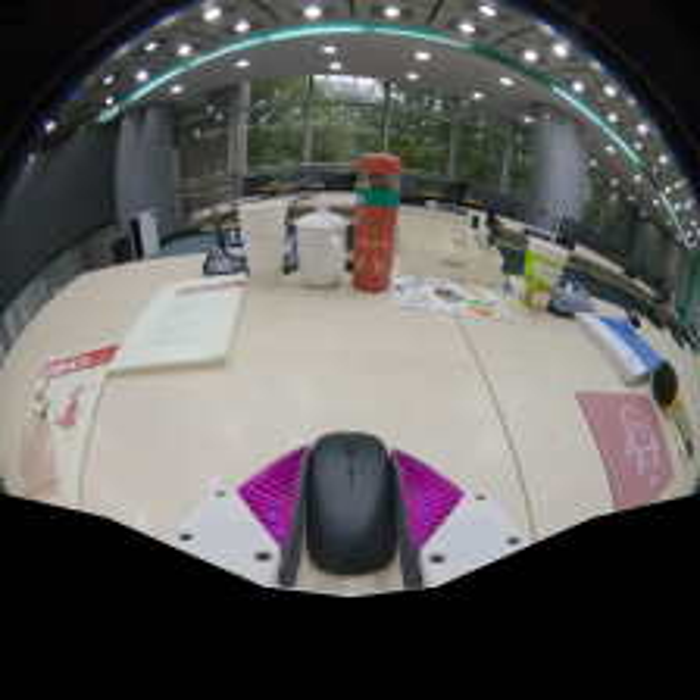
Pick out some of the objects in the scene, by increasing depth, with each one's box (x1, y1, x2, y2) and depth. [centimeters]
- white paper booklet: [109, 275, 247, 375]; 32.9 cm
- red thermos bottle: [353, 153, 403, 294]; 33.1 cm
- white plastic cup: [519, 238, 569, 312]; 36.0 cm
- white plastic cup: [238, 200, 288, 288]; 37.6 cm
- white lidded mug: [297, 200, 350, 288]; 37.8 cm
- colorful sticker sheet: [394, 275, 512, 322]; 44.6 cm
- beige storage box: [397, 216, 503, 284]; 51.1 cm

